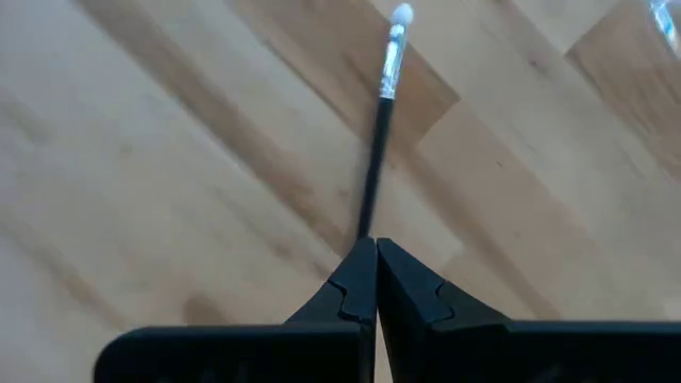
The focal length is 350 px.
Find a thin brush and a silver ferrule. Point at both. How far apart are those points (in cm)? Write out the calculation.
Thin brush: pixel (384, 113), depth ≈ 14.8 cm
Silver ferrule: pixel (398, 31), depth ≈ 14.5 cm
Difference across the image ≈ 3.4 cm
Depth difference = 14.8 - 14.5 = 0.3 cm
Distance = √(difference across the image² + depth difference²) = √(3.4² + 0.3²) = 3.4 cm
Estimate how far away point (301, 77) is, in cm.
14.6
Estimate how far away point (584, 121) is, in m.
0.151
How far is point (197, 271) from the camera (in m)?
0.153
